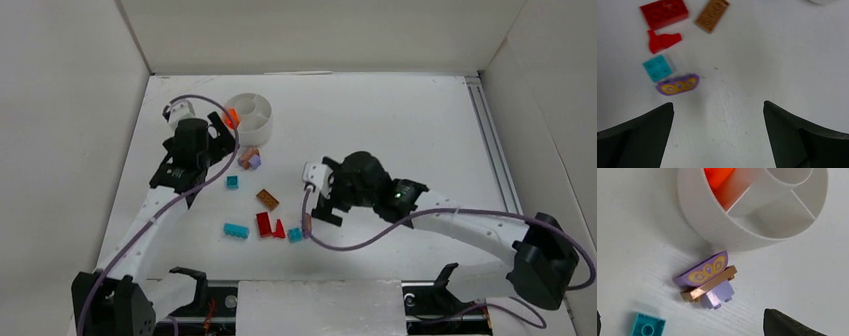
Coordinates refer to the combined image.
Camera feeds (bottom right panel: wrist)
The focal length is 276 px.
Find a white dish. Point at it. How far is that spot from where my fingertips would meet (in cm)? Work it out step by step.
Where the fingertips would meet: at (679, 315), depth ≈ 14.9 cm
White dish: at (699, 218), depth ≈ 27.9 cm
Ahead = object depth - fingertip depth = 27.9 - 14.9 = 13.0 cm
Right of the fingertips ≈ 1.5 cm
Down from the fingertips ≈ -8.4 cm
Total distance = sqrt(ahead^2 + right^2 + down^2) = sqrt(13.0^2 + 1.5^2 + (-8.4)^2) = 15.6 cm
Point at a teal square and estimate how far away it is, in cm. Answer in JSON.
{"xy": [647, 329], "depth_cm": 29.1}
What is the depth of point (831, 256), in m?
0.413
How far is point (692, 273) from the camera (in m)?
0.298
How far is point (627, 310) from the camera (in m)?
0.301
